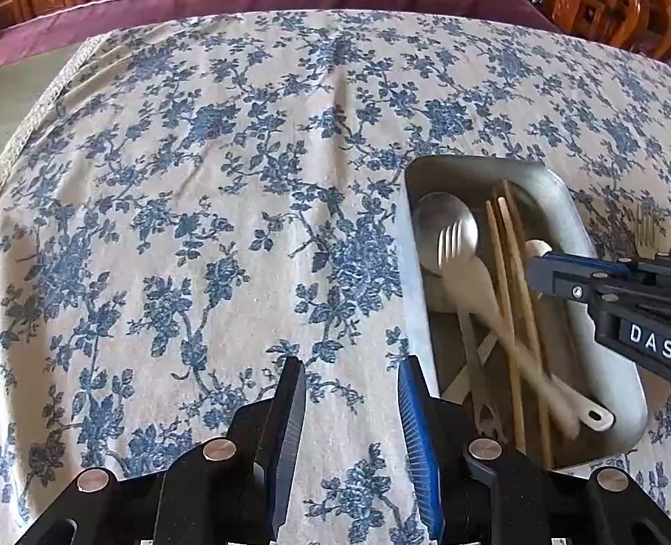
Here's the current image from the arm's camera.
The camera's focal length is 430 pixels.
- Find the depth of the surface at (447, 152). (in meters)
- 0.361 m
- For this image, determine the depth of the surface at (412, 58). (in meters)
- 0.460 m
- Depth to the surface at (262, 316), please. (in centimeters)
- 26.6 cm
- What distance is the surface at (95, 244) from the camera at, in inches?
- 11.6 in
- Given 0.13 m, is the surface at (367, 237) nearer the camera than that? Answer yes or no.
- no
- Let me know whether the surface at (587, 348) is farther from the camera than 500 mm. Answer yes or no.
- no
